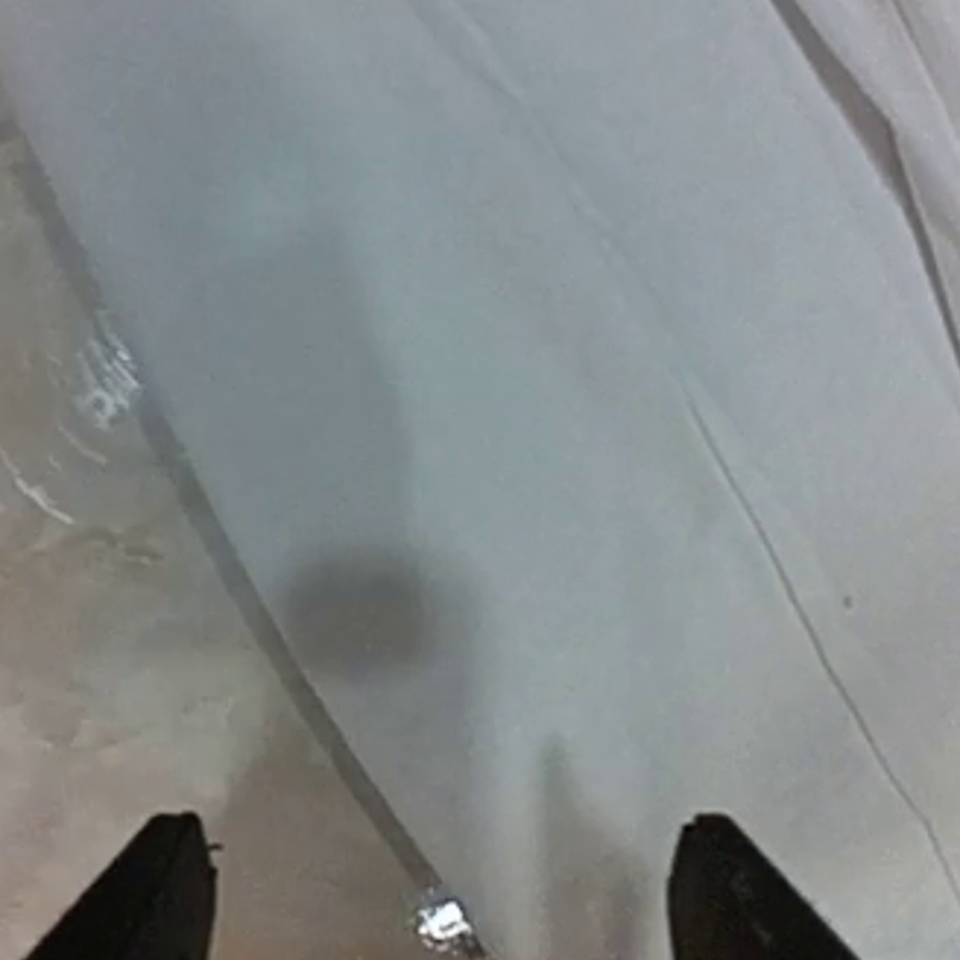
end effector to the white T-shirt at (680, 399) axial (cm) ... 12.2
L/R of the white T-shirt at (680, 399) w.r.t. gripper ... right
